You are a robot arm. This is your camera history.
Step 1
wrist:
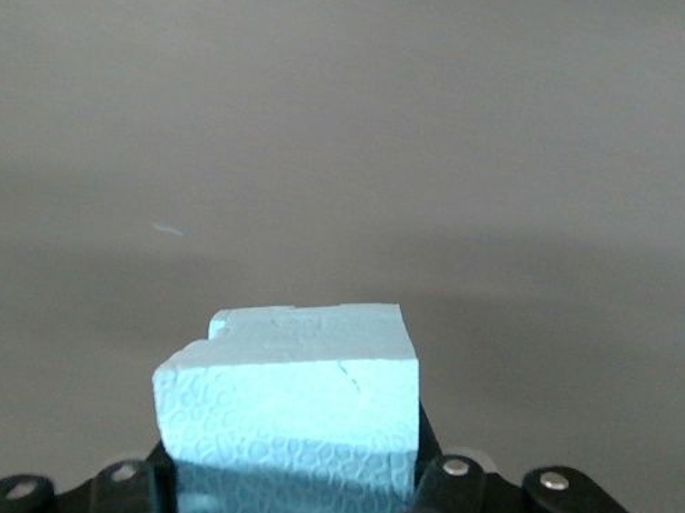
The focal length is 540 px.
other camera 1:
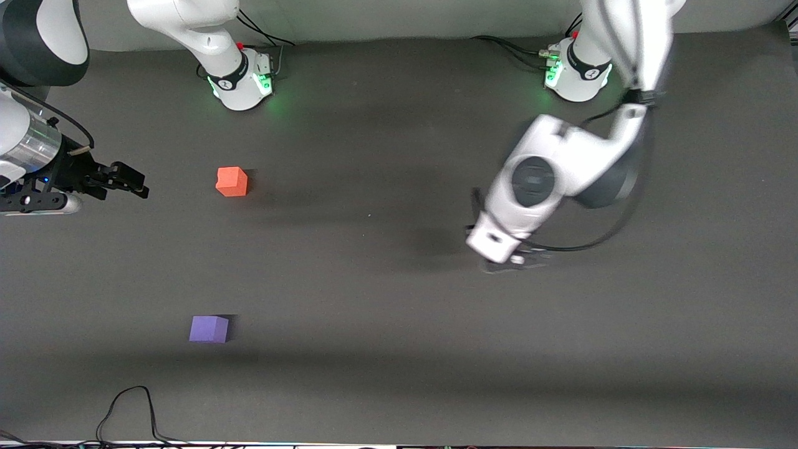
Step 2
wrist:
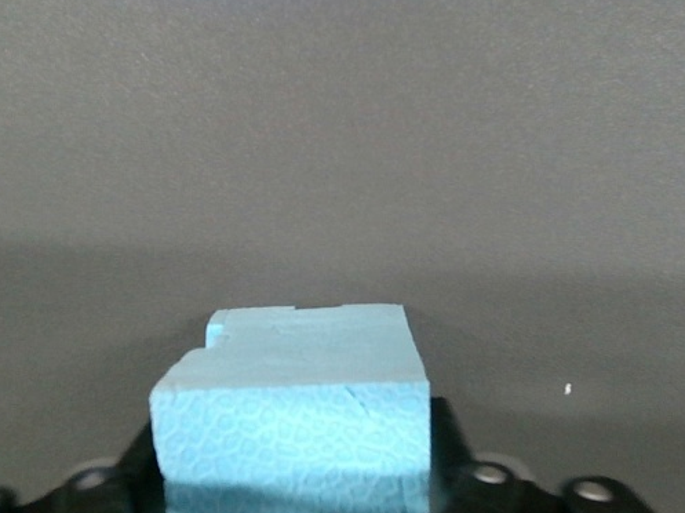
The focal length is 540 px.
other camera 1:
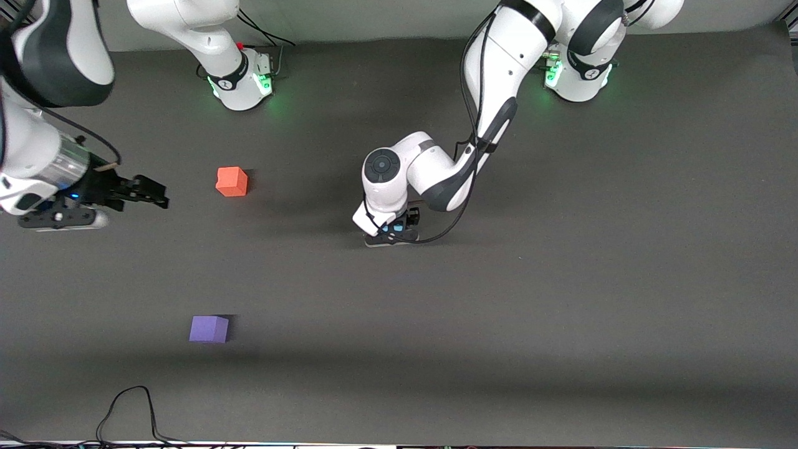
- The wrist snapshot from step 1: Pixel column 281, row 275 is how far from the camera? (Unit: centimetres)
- 34.5cm
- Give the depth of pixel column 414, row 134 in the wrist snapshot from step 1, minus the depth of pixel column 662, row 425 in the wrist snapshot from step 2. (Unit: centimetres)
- 13.6cm
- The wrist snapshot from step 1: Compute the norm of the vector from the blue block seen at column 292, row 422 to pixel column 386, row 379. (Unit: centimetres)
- 2.4cm
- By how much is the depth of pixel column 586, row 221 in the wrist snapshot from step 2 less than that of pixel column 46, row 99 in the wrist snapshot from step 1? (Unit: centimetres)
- 15.4cm
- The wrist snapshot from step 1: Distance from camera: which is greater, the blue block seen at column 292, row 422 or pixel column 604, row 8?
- pixel column 604, row 8
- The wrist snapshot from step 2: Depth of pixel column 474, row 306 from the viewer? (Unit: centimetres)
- 17.2cm
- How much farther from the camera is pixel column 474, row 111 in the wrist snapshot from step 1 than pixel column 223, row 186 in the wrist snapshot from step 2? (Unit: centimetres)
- 14.8cm
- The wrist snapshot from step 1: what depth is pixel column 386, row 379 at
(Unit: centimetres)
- 12.0cm
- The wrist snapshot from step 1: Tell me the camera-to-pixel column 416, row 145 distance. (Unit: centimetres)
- 31.9cm
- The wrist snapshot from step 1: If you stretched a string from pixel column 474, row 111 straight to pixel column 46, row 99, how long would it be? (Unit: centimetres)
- 26.1cm
